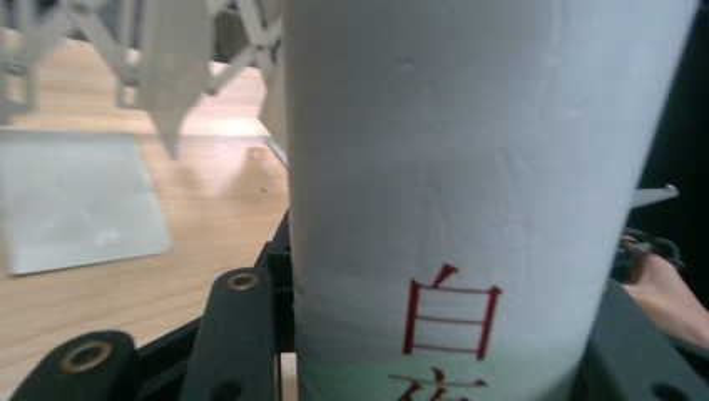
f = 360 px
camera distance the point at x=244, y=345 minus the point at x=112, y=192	-20.7 cm.
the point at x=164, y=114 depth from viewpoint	28.9 cm.
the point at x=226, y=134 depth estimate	38.6 cm.
